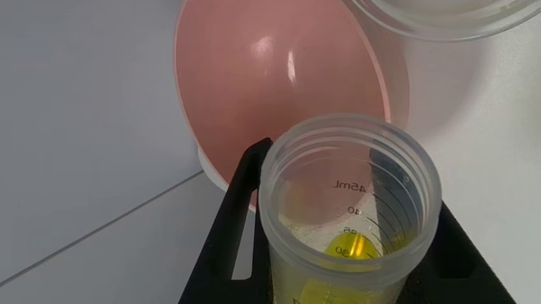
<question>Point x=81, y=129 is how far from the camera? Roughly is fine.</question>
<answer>0.30 m</answer>
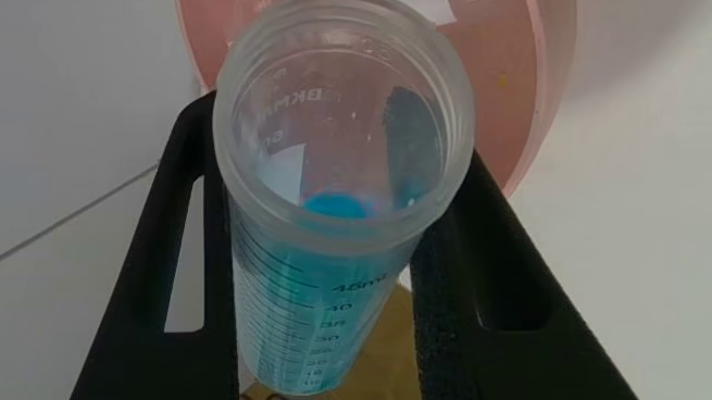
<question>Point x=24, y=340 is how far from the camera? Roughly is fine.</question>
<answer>0.39 m</answer>
